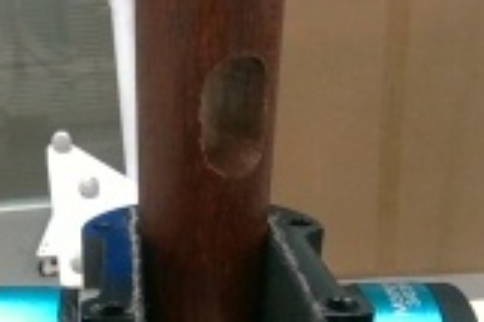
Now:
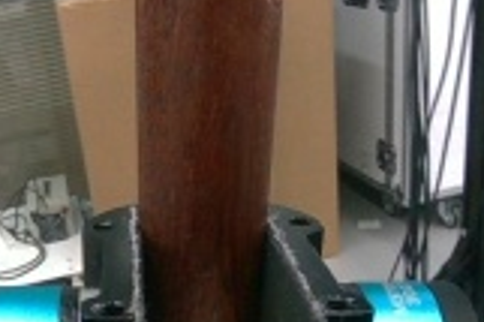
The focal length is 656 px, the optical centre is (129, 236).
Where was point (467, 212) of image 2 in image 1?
out of view
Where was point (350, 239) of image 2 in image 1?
out of view
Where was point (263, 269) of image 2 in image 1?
on the gripper
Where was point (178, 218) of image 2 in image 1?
on the gripper
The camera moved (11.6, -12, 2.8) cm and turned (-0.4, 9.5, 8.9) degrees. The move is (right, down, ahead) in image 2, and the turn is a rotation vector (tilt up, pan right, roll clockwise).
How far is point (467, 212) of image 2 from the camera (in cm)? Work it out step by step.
Match in image 1: out of view, so can't triangulate
Depth ≈ 135.7 cm
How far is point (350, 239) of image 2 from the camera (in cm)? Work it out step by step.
Match in image 1: out of view, so can't triangulate
Depth ≈ 217.0 cm
